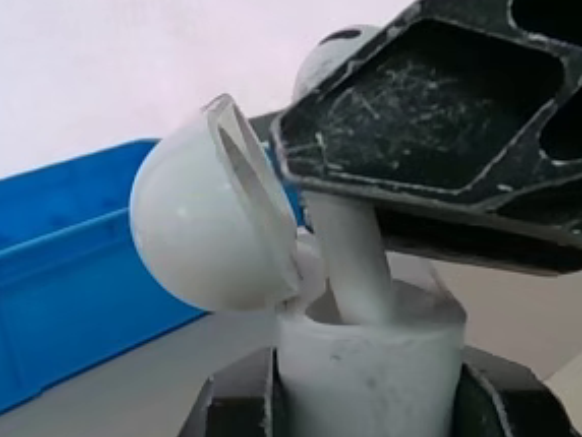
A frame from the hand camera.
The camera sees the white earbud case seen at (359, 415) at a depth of 8 cm.
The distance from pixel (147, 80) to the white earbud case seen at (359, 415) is 76 cm.
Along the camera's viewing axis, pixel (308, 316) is 8 cm out.
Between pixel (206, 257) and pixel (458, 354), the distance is 3 cm.
